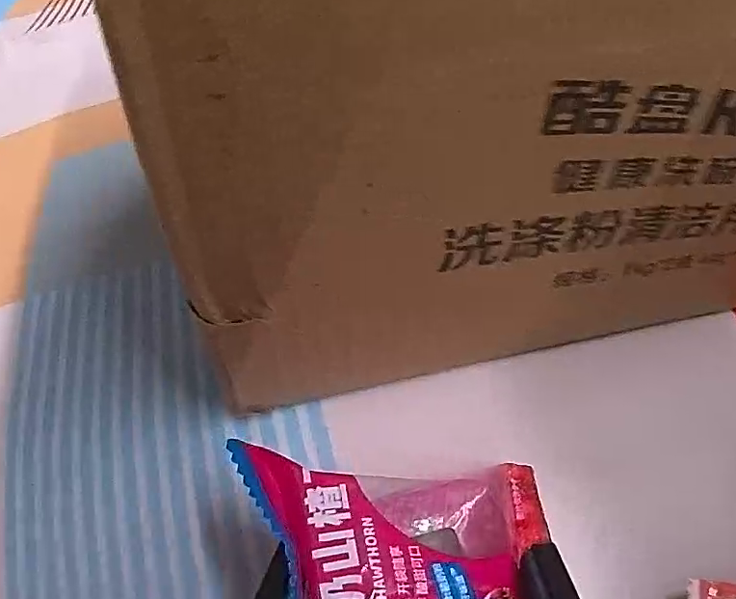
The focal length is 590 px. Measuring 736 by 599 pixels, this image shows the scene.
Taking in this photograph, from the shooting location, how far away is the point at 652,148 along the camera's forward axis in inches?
4.24

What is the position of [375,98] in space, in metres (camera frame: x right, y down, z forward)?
(0.001, -0.031, 0.088)

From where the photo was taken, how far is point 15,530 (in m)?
0.137

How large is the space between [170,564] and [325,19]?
125 mm

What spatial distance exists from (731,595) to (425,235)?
0.116 m

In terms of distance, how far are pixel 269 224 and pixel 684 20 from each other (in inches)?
3.18

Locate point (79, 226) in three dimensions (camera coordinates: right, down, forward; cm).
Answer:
(-11.3, -3.2, 21.3)

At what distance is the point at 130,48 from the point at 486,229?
0.076 meters

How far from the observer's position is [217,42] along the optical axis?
7.4 cm

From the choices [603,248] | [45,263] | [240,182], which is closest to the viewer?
[240,182]

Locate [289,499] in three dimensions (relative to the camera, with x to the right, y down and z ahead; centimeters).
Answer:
(-1.5, 3.6, 10.4)

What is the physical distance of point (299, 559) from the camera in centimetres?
9.7

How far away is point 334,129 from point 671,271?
10.6 cm

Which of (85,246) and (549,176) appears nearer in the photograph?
(549,176)

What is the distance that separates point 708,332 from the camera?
17.5cm

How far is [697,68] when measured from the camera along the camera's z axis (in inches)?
3.62

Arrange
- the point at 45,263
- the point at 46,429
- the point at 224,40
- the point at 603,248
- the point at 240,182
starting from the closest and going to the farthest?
1. the point at 224,40
2. the point at 240,182
3. the point at 603,248
4. the point at 46,429
5. the point at 45,263

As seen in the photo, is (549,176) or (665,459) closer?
(549,176)

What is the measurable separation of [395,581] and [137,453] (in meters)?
0.089

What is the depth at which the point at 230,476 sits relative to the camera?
14.7 cm

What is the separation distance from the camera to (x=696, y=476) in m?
0.143

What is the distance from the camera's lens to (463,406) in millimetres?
158

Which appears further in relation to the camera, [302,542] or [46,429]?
[46,429]
